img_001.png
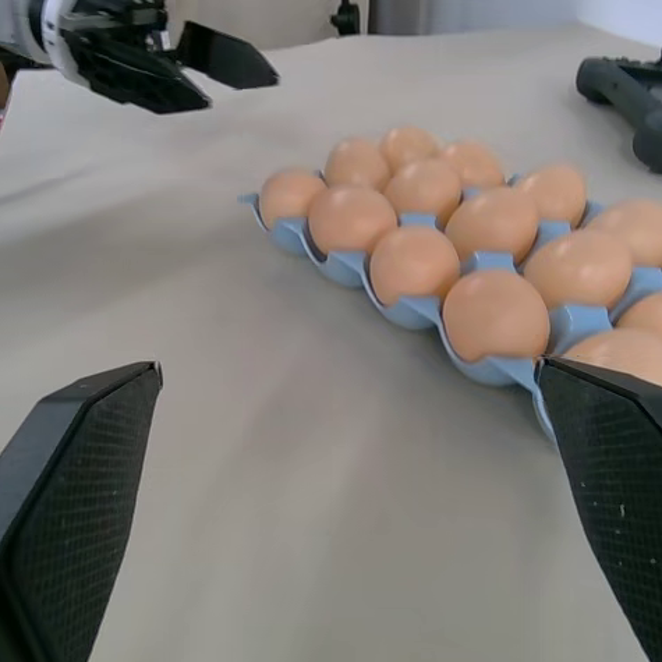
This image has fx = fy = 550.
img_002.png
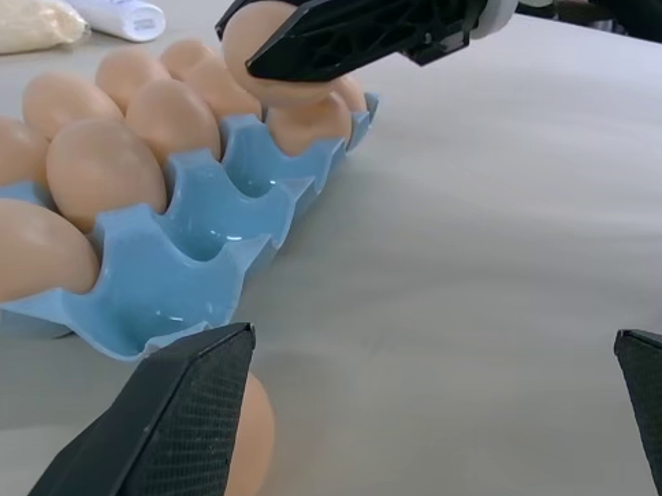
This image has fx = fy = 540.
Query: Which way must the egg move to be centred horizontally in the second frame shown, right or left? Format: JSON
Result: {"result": "right"}
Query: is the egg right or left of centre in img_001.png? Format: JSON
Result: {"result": "right"}
